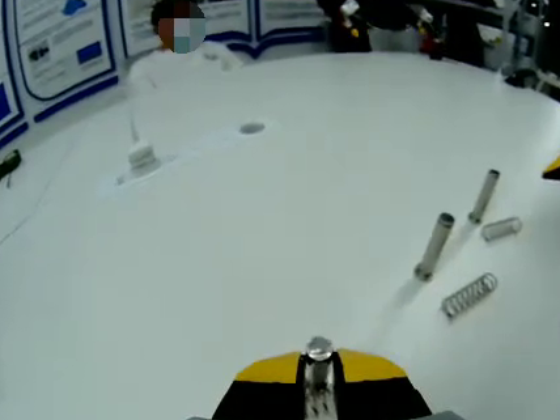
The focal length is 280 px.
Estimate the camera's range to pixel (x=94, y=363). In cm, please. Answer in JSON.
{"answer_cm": 14.9}

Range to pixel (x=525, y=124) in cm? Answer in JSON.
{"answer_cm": 46.0}

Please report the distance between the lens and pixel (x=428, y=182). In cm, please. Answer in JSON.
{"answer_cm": 28.1}

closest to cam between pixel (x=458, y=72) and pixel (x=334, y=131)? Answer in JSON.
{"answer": "pixel (x=334, y=131)"}

